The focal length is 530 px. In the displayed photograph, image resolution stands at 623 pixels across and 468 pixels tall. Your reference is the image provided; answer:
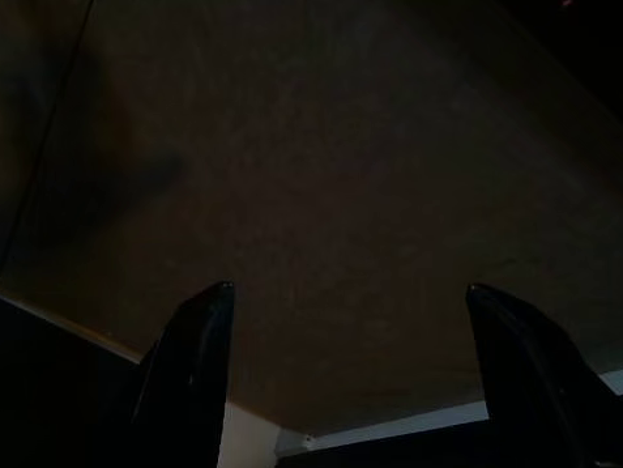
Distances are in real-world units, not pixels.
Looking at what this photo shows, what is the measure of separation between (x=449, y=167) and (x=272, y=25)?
0.500ft

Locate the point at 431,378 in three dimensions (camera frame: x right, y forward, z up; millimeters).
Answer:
(141, 626, -170)

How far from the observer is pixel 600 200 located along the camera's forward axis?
357 millimetres

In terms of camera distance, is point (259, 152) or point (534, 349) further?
point (259, 152)

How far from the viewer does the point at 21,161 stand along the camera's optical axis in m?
0.488

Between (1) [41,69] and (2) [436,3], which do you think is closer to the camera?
(2) [436,3]

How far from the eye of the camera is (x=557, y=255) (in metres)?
0.409

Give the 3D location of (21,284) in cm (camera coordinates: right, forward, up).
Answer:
(-39.6, 71.8, -6.8)

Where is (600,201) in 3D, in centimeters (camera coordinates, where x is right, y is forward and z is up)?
(19.5, 35.8, 2.2)

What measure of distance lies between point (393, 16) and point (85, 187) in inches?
13.28

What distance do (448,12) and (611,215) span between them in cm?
18.8

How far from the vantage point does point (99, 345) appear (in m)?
0.859

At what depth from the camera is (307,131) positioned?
0.373 metres

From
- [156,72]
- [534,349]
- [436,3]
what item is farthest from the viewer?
[156,72]

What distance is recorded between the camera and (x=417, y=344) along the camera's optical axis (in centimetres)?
56.9

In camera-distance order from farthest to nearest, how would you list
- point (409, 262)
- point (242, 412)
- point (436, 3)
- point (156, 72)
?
1. point (242, 412)
2. point (409, 262)
3. point (156, 72)
4. point (436, 3)

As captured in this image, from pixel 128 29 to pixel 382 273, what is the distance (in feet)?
0.943

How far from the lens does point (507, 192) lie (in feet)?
1.220

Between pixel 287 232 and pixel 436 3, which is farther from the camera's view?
pixel 287 232

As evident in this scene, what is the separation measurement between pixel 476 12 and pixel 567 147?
0.108 m

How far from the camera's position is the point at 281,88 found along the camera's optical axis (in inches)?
13.76

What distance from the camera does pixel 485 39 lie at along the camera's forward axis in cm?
29.1

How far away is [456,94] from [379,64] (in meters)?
0.050
